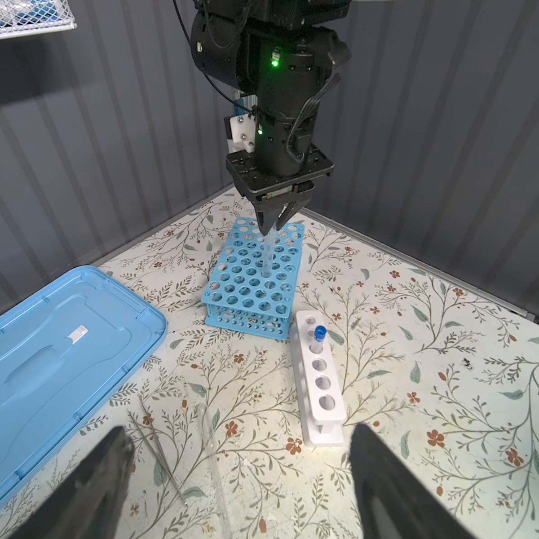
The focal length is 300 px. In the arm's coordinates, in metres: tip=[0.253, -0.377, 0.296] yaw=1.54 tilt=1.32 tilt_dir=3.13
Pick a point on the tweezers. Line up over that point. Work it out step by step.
Tweezers: pixel (169, 470)
Spot straight below the gripper: below the image
Error right in the image ≈ -0.091 m
Error up in the image ≈ 0.081 m
Image right, in the arm's axes = (cos(yaw), sin(yaw)) = (cos(1.54), sin(1.54)) = (0.031, 1.000)
Image up, in the arm's axes = (-sin(yaw), cos(yaw)) = (-1.000, 0.031)
Move = error right × image right + error up × image up = -0.091 × (0.031, 1.000) + 0.081 × (-1.000, 0.031) = (-0.084, -0.088) m
Target = tip + move = (0.253, -0.377) + (-0.084, -0.088) = (0.169, -0.465) m
Distance to move = √((-0.084)² + (-0.088)²) = 0.122 m
Lined up before the move (within 0.02 m)? 0.122 ≥ 0.02, so no
